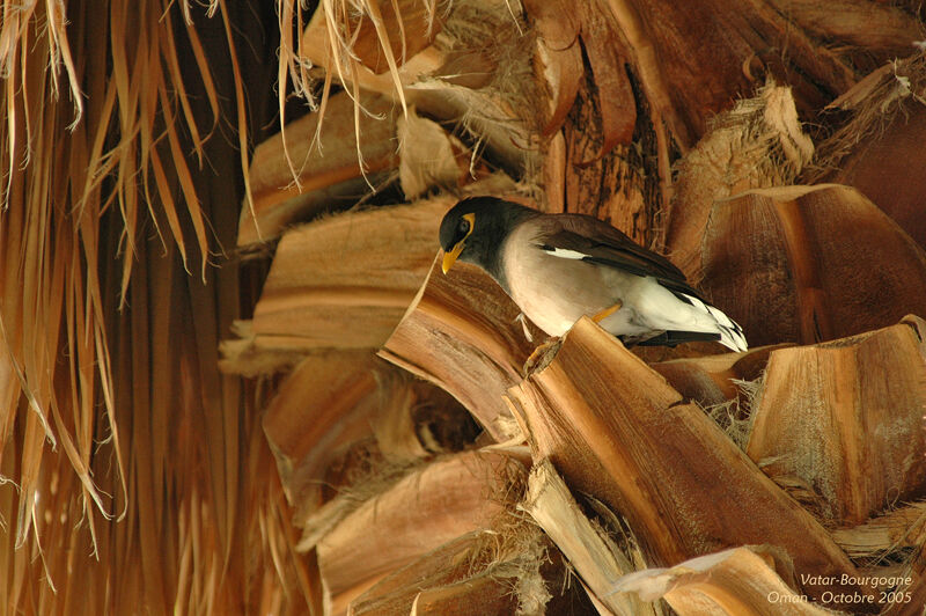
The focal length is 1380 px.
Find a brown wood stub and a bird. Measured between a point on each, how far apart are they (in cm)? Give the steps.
Brown wood stub: pixel (463, 342), depth ≈ 93.5 cm
Bird: pixel (582, 275), depth ≈ 96.6 cm
Difference across the image ≈ 9.5 cm
Depth difference = 96.6 − 93.5 = 3.1 cm
Straight-line distance = √(difference across the image² + depth difference²) = √(9.5² + 3.1²) = 10.0 cm
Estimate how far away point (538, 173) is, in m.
1.058
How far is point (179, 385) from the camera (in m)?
1.088
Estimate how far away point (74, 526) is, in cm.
101.5
